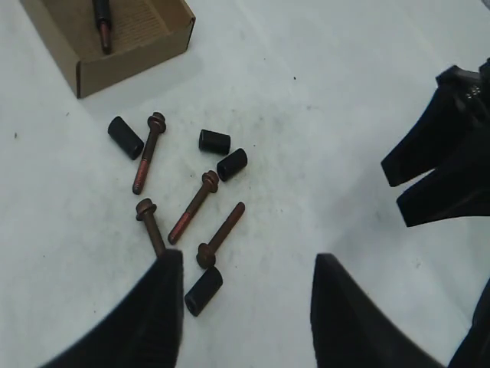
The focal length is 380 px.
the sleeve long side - 0.03 m.
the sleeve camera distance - 0.28 m.
